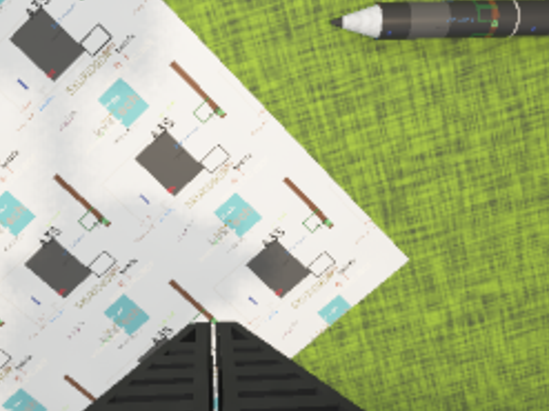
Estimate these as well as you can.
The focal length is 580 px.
- the marker near (485, 18) z-depth: 234 millimeters
- the point at (518, 172) range from camera: 277 millimeters
- direct distance the point at (518, 172)–the marker near (485, 18): 77 millimeters
- camera range to the point at (545, 45): 258 millimeters
- the point at (347, 67) observed depth: 248 millimeters
- camera range to the point at (74, 321): 272 millimeters
